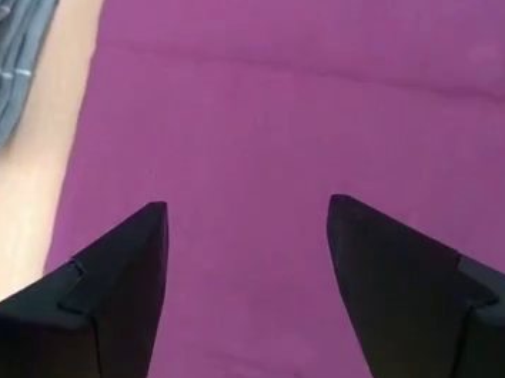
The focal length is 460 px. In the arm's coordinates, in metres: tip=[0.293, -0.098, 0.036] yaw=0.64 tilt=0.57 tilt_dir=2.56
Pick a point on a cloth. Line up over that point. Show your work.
Cloth: pixel (244, 218)
Going straight down, the gripper lands at: (267, 226)
Gap right in the picture ≈ -0.007 m
Gap up in the picture ≈ 0.003 m
Picture right, in the arm's axes = (cos(yaw), sin(yaw)) = (cos(0.64), sin(0.64)) = (0.802, 0.597)
Picture up, in the arm's axes = (-sin(yaw), cos(yaw)) = (-0.597, 0.802)
Move = gap right × picture right + gap up × picture up = -0.007 × (0.802, 0.597) + 0.003 × (-0.597, 0.802) = (-0.007, -0.002) m
Goal = tip + move = (0.293, -0.098) + (-0.007, -0.002) = (0.286, -0.100) m
Length of the move = √((-0.007)² + (-0.002)²) = 0.007 m
Lined up before the move (within 0.02 m)? 0.007 < 0.02, so yes
